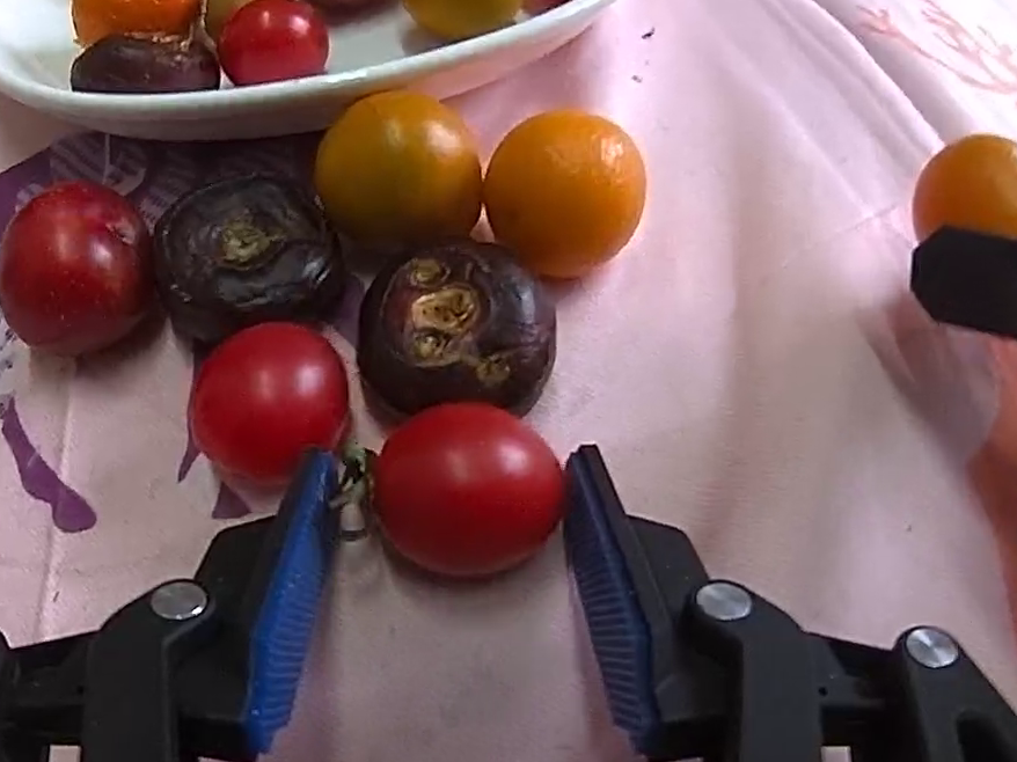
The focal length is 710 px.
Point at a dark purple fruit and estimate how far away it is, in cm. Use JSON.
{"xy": [454, 321], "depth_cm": 13.0}
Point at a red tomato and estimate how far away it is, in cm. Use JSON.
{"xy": [467, 483], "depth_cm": 10.3}
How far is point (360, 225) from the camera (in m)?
0.151
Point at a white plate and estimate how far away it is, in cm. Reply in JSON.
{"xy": [9, 29], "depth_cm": 21.0}
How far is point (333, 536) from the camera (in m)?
0.115
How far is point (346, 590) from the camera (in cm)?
11.8
